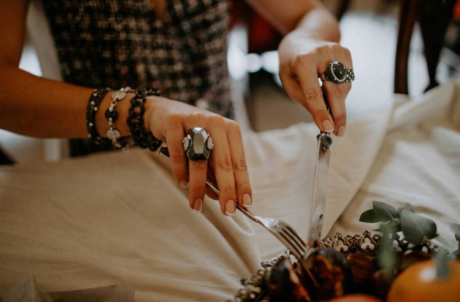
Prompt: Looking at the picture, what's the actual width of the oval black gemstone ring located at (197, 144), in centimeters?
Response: 2.9cm

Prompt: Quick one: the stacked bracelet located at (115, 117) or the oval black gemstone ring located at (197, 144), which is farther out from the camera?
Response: the stacked bracelet

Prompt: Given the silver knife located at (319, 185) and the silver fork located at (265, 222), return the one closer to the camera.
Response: the silver fork

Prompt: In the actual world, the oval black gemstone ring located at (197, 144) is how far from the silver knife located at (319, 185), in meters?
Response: 0.140m

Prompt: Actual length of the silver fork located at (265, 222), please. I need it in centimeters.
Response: 15.8cm

